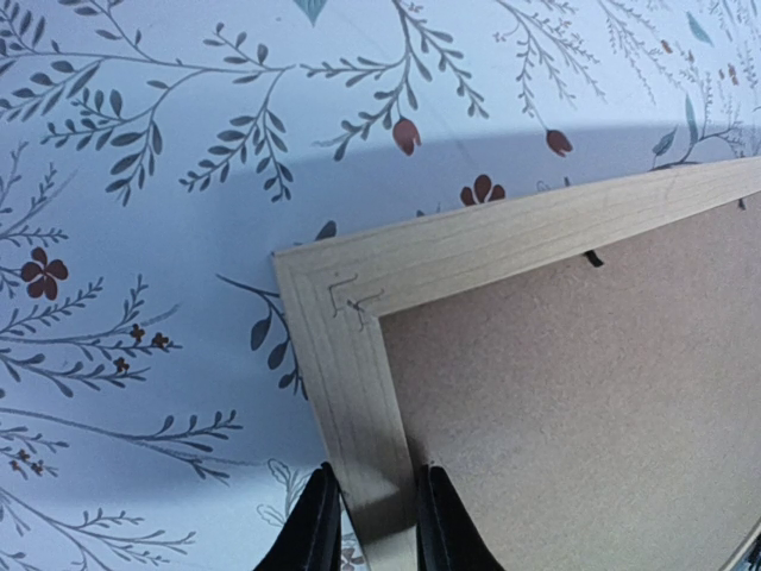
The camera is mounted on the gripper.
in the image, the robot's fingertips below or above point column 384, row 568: above
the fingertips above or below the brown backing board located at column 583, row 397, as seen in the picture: below
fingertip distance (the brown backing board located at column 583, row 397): 70 mm
